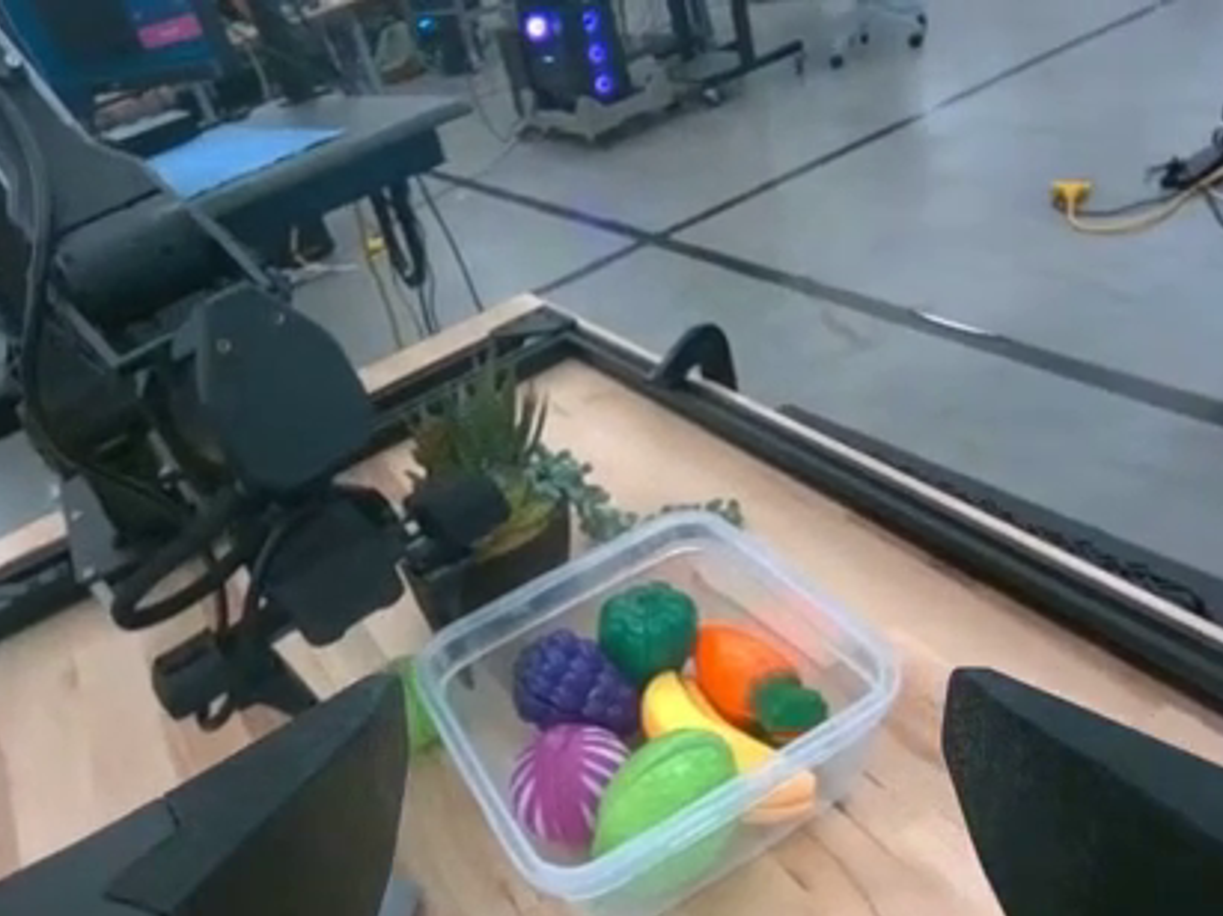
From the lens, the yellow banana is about forty-four centimetres away.
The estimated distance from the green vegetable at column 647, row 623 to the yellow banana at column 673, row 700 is four centimetres.
